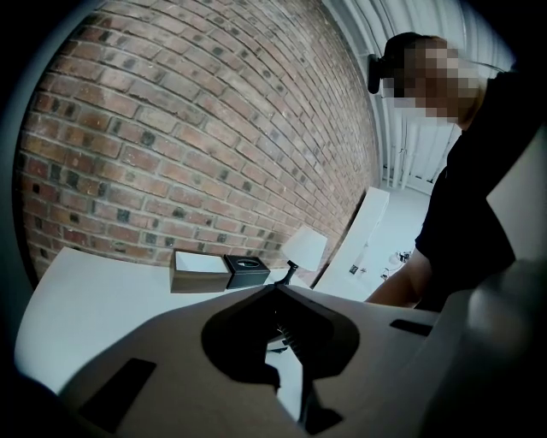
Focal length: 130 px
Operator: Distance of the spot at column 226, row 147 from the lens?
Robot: 39.1 centimetres
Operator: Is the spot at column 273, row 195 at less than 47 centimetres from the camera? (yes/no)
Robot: no
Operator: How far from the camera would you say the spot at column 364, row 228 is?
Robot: 136.2 centimetres
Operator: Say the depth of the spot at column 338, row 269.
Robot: 142.7 centimetres
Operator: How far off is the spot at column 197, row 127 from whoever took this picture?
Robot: 31.0 centimetres
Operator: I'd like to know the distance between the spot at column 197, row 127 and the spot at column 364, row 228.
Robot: 173.5 centimetres
